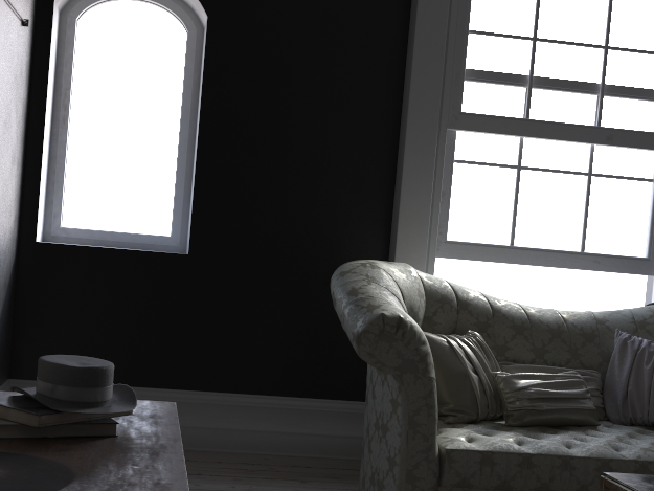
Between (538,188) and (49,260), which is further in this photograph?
(538,188)

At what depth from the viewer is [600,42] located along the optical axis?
5.45 m

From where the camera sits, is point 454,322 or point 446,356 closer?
point 446,356

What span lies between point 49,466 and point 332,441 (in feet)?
12.1

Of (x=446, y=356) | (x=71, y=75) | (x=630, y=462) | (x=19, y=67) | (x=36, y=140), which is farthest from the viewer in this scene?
(x=71, y=75)

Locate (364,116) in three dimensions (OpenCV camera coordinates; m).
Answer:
(0.21, -0.72, 5.28)

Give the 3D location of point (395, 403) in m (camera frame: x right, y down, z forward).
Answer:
(0.27, 0.63, 3.71)

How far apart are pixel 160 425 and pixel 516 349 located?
9.58ft

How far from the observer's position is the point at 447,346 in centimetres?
427

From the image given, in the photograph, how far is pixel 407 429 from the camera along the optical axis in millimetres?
3621

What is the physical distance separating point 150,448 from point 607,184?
4.24m

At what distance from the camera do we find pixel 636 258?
18.1 ft

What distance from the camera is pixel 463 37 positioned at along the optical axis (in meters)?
5.27

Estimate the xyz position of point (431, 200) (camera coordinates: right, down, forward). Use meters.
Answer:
(0.58, -0.25, 5.26)

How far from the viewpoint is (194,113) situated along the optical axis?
213 inches

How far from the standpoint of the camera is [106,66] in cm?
534

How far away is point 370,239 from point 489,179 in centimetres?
76

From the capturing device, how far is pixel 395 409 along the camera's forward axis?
12.2ft

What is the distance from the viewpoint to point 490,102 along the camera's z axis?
533 centimetres

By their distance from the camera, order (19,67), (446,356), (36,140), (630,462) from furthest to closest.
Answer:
(36,140)
(19,67)
(446,356)
(630,462)

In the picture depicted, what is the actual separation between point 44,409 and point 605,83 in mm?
4389

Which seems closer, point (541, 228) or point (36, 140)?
point (36, 140)

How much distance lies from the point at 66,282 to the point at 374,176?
1812mm
